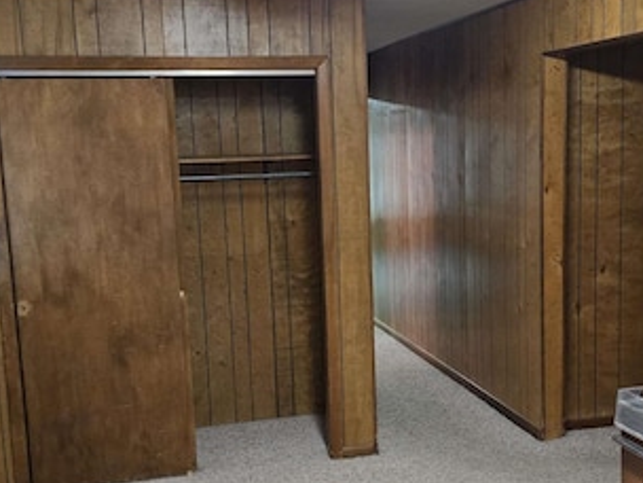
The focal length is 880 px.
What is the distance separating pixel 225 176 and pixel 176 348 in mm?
1183

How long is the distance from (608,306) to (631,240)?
385 mm

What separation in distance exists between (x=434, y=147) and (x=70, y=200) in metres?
2.79

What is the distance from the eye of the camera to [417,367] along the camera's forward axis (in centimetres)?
644

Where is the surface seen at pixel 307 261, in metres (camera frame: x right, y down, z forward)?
(-0.08, 0.13, 5.38)

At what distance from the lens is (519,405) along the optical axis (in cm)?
496

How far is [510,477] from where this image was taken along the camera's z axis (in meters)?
4.22

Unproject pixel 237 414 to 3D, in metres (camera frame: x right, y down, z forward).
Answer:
(-0.50, 1.05, 5.36)

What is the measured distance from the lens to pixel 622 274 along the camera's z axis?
4.79m

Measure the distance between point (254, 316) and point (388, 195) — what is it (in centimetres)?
251

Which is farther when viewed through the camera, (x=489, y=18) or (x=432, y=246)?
(x=432, y=246)

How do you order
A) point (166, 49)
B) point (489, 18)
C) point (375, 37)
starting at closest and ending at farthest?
point (166, 49), point (489, 18), point (375, 37)

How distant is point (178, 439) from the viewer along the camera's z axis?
450 cm

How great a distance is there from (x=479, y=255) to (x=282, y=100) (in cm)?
154

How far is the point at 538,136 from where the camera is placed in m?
4.57

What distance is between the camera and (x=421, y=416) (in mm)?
5279

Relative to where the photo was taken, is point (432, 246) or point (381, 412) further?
point (432, 246)

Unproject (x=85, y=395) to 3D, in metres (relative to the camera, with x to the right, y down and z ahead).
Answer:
(-1.16, 0.76, 4.41)

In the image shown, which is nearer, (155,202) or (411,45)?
(155,202)

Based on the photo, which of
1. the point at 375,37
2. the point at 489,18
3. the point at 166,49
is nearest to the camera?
the point at 166,49

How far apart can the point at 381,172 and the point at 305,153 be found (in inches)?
97.1

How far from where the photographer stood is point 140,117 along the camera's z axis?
433 centimetres

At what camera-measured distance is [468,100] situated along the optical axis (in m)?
5.50
